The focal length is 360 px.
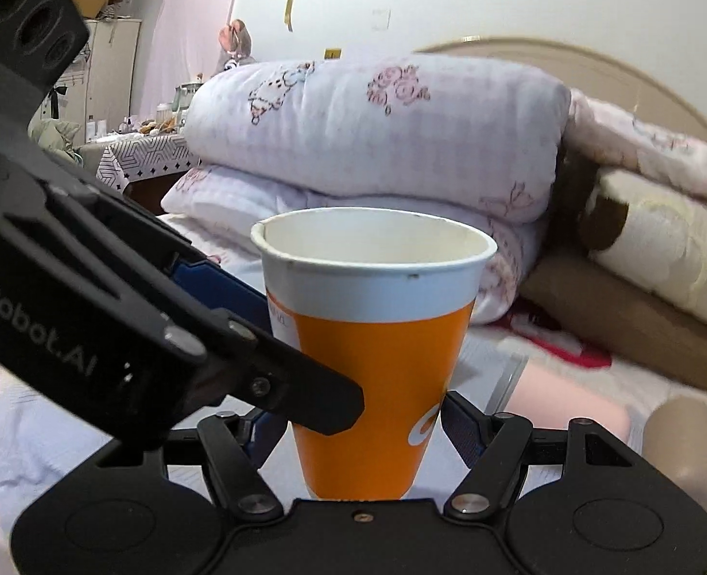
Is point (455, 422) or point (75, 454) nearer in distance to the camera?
point (455, 422)

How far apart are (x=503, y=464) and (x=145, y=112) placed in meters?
2.598

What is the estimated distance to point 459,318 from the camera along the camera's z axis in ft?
0.321

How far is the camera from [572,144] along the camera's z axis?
422 mm

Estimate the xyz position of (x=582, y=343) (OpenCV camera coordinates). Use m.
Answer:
(0.329, 0.075, 0.437)

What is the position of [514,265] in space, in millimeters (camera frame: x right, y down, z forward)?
(197, -30, 412)

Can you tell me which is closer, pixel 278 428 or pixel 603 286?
pixel 278 428

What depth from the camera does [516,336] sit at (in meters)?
0.421

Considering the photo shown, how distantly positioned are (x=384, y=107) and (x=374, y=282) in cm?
37.1

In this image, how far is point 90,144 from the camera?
111.8 centimetres

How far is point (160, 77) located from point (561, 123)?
2284 mm

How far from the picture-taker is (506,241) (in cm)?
42.4

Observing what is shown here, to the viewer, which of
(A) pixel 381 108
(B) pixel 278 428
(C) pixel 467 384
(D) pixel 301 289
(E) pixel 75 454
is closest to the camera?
(D) pixel 301 289

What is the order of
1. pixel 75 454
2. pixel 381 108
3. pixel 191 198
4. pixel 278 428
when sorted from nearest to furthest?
pixel 278 428 < pixel 75 454 < pixel 381 108 < pixel 191 198

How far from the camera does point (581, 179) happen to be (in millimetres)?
476

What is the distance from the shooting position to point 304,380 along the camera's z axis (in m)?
0.083

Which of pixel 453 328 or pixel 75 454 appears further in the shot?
pixel 75 454

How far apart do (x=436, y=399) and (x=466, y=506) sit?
0.195ft

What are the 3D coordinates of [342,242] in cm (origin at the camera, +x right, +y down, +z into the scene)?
(-0.5, -1.8, 14.6)

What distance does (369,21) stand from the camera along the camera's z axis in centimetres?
97.9

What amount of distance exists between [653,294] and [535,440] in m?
0.468

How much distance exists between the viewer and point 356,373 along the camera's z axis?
0.096m

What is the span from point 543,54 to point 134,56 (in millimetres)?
2665
